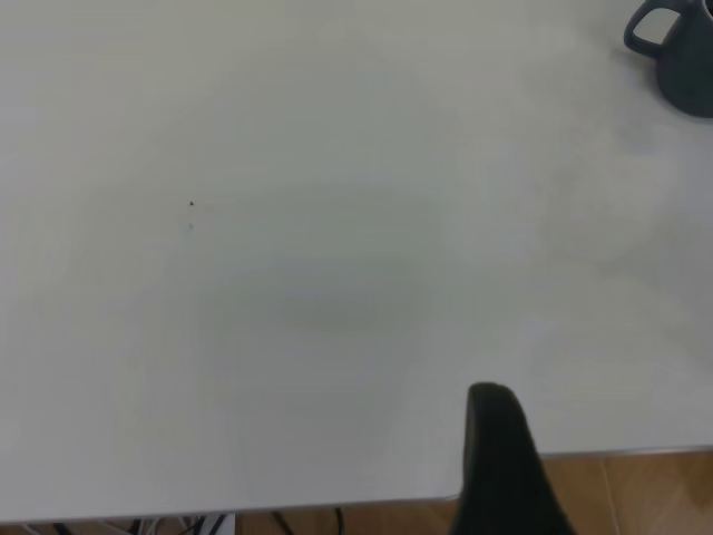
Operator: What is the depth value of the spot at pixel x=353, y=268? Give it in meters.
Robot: approx. 0.521 meters
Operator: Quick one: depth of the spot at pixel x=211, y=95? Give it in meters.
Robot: approx. 0.593 meters
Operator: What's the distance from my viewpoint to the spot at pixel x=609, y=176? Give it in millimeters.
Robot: approx. 562 millimeters
